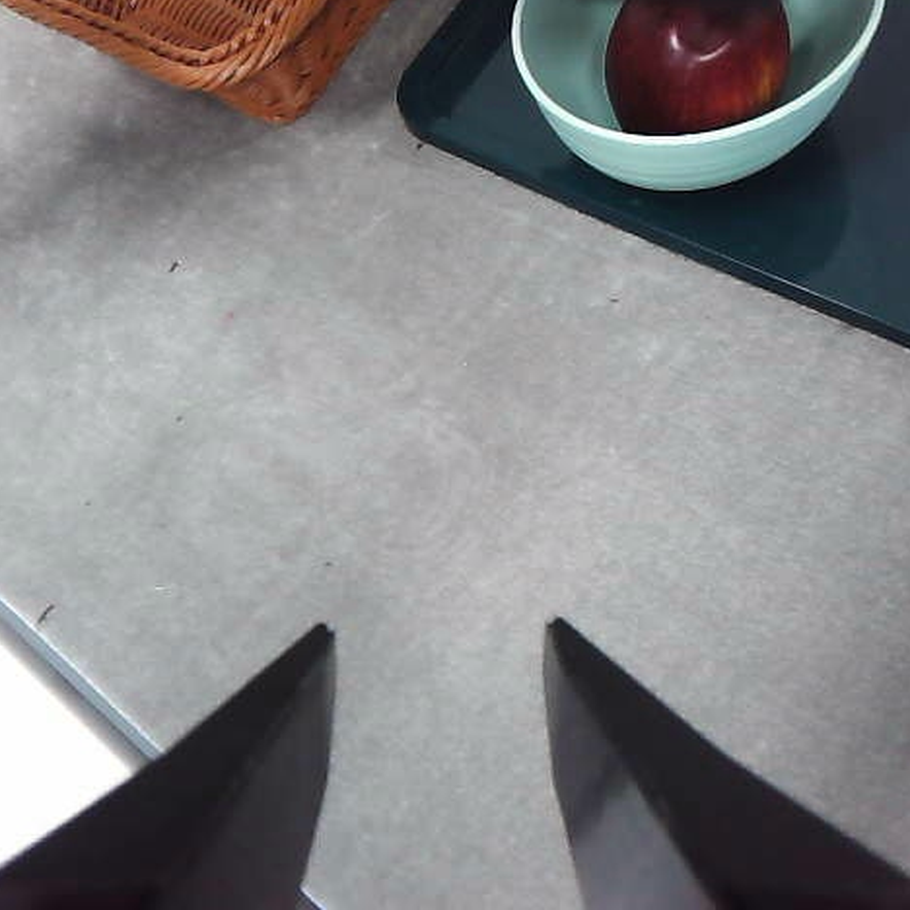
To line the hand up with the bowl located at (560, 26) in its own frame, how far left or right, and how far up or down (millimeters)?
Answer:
46 mm right, 98 mm up
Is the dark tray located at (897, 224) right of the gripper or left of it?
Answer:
right
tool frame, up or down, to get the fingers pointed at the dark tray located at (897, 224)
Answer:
up
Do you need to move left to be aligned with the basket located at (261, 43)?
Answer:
yes
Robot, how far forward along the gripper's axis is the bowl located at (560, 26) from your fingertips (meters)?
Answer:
0.259 m
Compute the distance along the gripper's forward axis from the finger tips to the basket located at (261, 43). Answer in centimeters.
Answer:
27.0 cm
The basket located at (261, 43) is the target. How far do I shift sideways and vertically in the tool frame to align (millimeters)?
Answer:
68 mm left, 92 mm up
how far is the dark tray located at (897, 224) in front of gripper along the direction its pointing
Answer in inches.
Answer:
8.0 in
